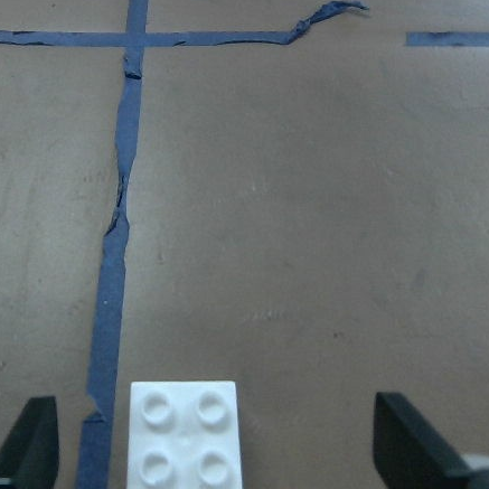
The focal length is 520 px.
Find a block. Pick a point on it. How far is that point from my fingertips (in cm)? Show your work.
Where the fingertips would meet: pixel (212, 407), depth ≈ 16.0 cm
Block: pixel (184, 447), depth ≈ 14.7 cm
Forward = object depth - fingertip depth = 14.7 - 16.0 = -1.3 cm
Right of the fingertips ≈ -0.9 cm
Down from the fingertips ≈ 0.6 cm
Straight-line distance = √(forward² + right² + down²) = √((-1.3)² + (-0.9)² + 0.6²) = 1.7 cm
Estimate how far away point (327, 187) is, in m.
0.216
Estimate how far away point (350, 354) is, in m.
0.181
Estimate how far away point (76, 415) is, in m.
0.173
